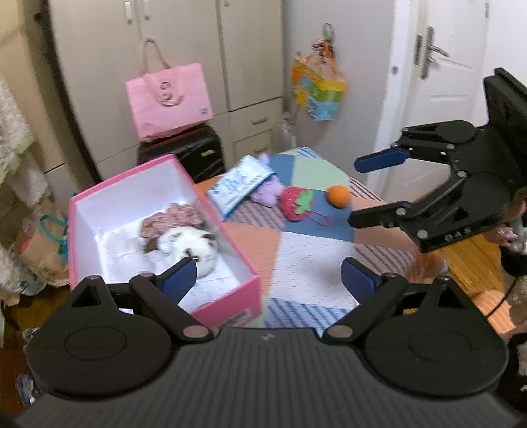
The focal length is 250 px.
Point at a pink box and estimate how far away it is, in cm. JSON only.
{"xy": [114, 205], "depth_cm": 38.5}
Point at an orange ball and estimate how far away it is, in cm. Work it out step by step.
Location: (339, 195)
Edges: (326, 196), (351, 196)
Span in pixels = 351 - 326 = 25 px
Physical span ~ 4.6 cm
Distance = focal length * physical span / span in pixels = 250 * 4.6 / 25 = 46.0 cm
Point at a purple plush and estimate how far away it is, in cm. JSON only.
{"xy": [266, 195], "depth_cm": 44.9}
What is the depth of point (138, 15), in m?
0.650
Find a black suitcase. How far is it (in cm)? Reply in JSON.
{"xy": [196, 147], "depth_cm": 93.3}
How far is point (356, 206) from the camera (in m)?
0.454
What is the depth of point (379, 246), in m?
0.382
